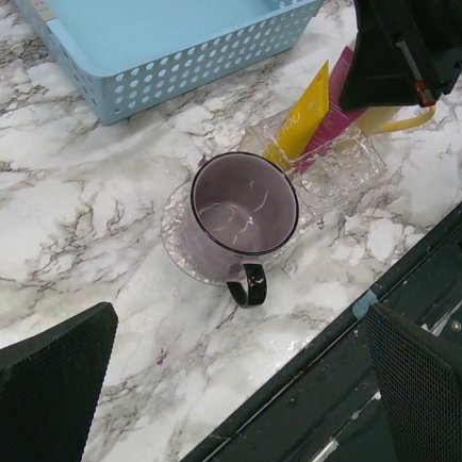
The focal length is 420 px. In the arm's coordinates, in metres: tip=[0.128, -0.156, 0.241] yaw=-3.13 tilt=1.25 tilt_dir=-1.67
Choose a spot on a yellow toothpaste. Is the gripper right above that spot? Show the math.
Yellow toothpaste: at (311, 109)
Spot straight below the gripper: (169, 373)
Error right in the picture ≈ 0.078 m
Error up in the picture ≈ 0.184 m
Picture right, in the arm's axes = (cos(yaw), sin(yaw)) = (cos(-3.13), sin(-3.13)) = (-1.000, -0.012)
Picture up, in the arm's axes = (-sin(yaw), cos(yaw)) = (0.012, -1.000)
Move = error right * picture right + error up * picture up = 0.078 * (-1.000, -0.012) + 0.184 * (0.012, -1.000) = (-0.076, -0.185) m
New position = tip + move = (0.128, -0.156) + (-0.076, -0.185) = (0.052, -0.341) m
Length of the move = sqrt((-0.076)^2 + (-0.185)^2) = 0.200 m
Lined up (within 0.02 m)? 0.200 >= 0.02, so no
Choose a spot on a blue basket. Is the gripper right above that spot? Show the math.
Blue basket: at (131, 48)
Spot straight below the gripper: (169, 373)
Error right in the picture ≈ -0.065 m
Error up in the picture ≈ 0.333 m
Picture right, in the arm's axes = (cos(yaw), sin(yaw)) = (cos(-3.13), sin(-3.13)) = (-1.000, -0.012)
Picture up, in the arm's axes = (-sin(yaw), cos(yaw)) = (0.012, -1.000)
Move = error right * picture right + error up * picture up = -0.065 * (-1.000, -0.012) + 0.333 * (0.012, -1.000) = (0.069, -0.332) m
New position = tip + move = (0.128, -0.156) + (0.069, -0.332) = (0.197, -0.488) m
Length of the move = sqrt(0.069^2 + (-0.332)^2) = 0.339 m
Lined up (within 0.02 m)? 0.339 >= 0.02, so no
